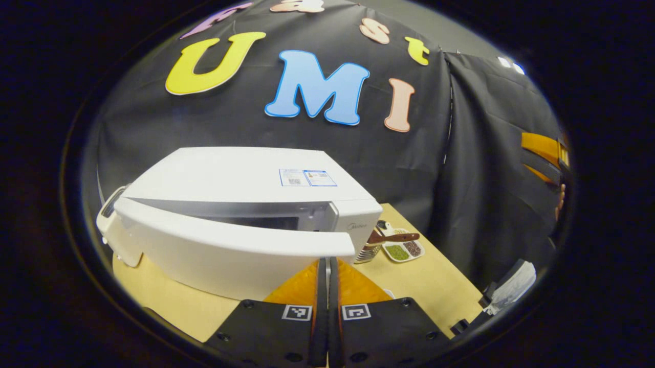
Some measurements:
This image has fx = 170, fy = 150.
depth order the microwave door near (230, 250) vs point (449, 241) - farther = point (449, 241)
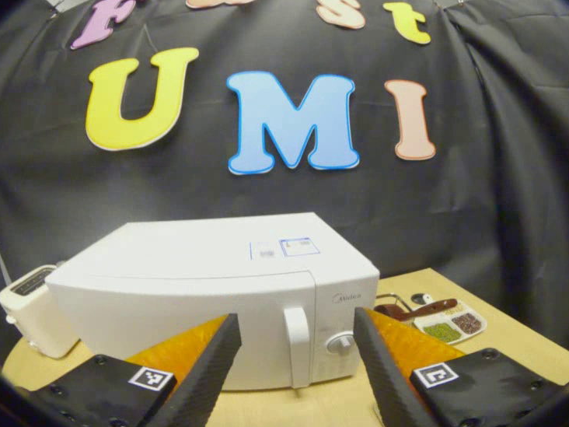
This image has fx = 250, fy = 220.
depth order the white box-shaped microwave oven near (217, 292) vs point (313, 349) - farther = point (313, 349)
